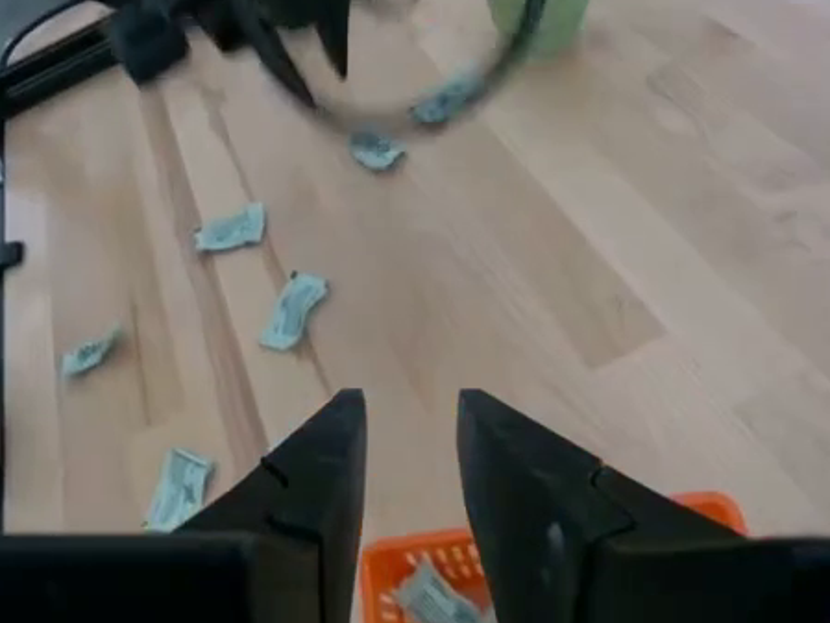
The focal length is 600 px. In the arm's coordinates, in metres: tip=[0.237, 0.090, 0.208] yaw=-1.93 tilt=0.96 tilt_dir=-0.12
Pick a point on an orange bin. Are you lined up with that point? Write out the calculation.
Orange bin: at (390, 557)
Going straight down, the gripper lands at: (517, 585)
Error right in the image ~ -0.049 m
Error up in the image ~ 0.006 m
Image right, in the arm's axes = (cos(yaw), sin(yaw)) = (cos(-1.93), sin(-1.93)) = (-0.352, -0.936)
Image up, in the arm's axes = (-sin(yaw), cos(yaw)) = (0.936, -0.352)
Move = error right * image right + error up * image up = -0.049 * (-0.352, -0.936) + 0.006 * (0.936, -0.352) = (0.023, 0.044) m
Goal = tip + move = (0.237, 0.090) + (0.023, 0.044) = (0.260, 0.134) m
Distance to move = sqrt(0.023**2 + 0.044**2) = 0.050 m
Lined up (within 0.02 m)? 0.050 >= 0.02, so no
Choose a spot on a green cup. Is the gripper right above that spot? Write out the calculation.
Green cup: at (566, 23)
Going straight down, the gripper lands at: (517, 585)
Error right in the image ~ 0.092 m
Error up in the image ~ 0.389 m
Image right, in the arm's axes = (cos(yaw), sin(yaw)) = (cos(-1.93), sin(-1.93)) = (-0.352, -0.936)
Image up, in the arm's axes = (-sin(yaw), cos(yaw)) = (0.936, -0.352)
Move = error right * image right + error up * image up = 0.092 * (-0.352, -0.936) + 0.389 * (0.936, -0.352) = (0.332, -0.223) m
Goal = tip + move = (0.237, 0.090) + (0.332, -0.223) = (0.569, -0.133) m
Distance to move = sqrt(0.332**2 + (-0.223)**2) = 0.400 m
Lined up (within 0.02 m)? 0.400 >= 0.02, so no
